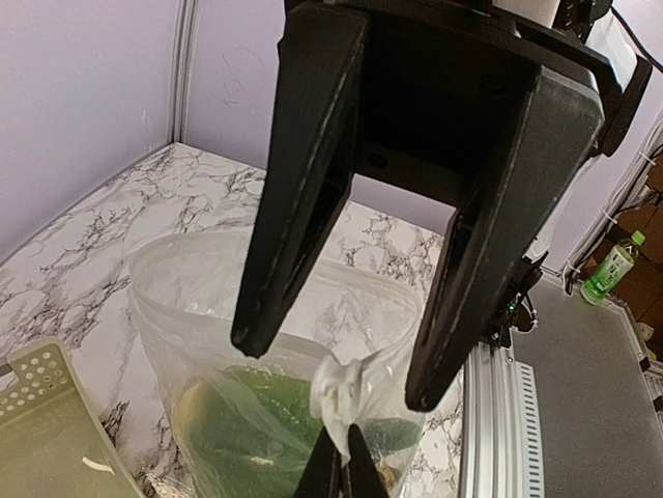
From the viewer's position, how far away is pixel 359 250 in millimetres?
615

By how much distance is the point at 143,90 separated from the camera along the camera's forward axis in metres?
0.599

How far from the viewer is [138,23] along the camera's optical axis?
48.8 cm

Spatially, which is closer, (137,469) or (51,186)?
(137,469)

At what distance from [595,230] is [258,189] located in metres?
0.755

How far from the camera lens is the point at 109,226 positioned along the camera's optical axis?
1.619 feet

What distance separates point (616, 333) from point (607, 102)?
84.9cm

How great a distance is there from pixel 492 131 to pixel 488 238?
4.2cm

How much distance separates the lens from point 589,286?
69.0 cm

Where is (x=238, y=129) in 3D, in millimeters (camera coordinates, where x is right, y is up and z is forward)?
(-227, 289, 741)

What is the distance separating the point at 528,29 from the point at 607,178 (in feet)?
2.492

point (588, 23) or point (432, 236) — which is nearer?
point (588, 23)

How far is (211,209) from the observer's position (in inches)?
23.50

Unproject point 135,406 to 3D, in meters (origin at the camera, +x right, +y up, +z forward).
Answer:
(-0.219, -0.162, 0.311)

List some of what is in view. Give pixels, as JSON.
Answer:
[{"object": "food", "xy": [250, 430]}]

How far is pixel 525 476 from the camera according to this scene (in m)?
0.349

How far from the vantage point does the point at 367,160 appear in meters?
0.117

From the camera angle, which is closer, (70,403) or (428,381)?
(428,381)
